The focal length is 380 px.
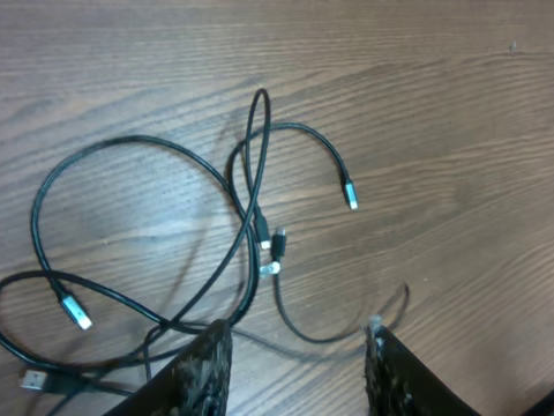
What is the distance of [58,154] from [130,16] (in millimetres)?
138

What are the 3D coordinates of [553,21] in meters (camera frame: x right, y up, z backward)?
(0.449, 0.303, -0.572)

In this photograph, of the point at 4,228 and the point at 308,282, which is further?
the point at 308,282

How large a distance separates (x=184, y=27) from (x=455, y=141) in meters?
0.349

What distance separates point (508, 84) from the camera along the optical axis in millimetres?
520

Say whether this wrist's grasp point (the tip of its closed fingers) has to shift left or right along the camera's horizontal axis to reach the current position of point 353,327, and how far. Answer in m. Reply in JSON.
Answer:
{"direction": "right", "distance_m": 0.077}

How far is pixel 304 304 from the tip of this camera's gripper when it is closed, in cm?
29.2

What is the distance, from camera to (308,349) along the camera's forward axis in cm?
37.7

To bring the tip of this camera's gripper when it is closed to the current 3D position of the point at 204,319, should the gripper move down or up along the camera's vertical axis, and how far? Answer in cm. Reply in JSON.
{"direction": "down", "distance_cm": 6.7}

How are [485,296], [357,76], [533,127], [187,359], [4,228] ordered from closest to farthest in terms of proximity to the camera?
[187,359] → [4,228] → [357,76] → [485,296] → [533,127]

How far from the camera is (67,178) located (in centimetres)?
31.5

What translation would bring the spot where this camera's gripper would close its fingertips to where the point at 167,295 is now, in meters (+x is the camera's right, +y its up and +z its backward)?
(-0.101, -0.042, -0.239)

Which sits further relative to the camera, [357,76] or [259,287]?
[357,76]

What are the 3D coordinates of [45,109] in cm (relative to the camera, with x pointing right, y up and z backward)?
(-18.5, 7.9, -31.3)

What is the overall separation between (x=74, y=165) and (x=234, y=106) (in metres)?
0.149

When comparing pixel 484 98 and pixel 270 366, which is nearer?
pixel 270 366

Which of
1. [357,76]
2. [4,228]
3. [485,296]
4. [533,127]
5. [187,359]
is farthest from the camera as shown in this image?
[533,127]

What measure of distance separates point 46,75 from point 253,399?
332 millimetres

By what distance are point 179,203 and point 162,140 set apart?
2.29 inches

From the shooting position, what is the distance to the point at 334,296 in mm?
392

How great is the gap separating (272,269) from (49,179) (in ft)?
0.665

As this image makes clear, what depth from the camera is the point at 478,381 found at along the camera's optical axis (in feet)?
1.493

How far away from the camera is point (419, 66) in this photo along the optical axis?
0.460 metres

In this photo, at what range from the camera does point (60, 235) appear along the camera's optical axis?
31.0 centimetres

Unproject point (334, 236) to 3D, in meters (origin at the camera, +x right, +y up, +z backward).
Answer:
(0.062, -0.030, -0.397)

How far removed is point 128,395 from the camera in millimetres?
317

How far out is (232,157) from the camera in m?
0.365
